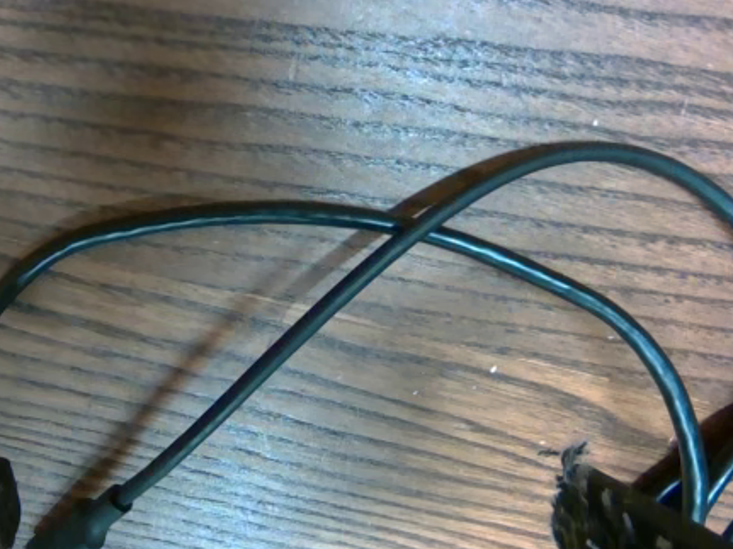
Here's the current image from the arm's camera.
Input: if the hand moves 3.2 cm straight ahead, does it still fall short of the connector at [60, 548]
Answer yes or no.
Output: No
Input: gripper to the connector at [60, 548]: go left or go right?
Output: left
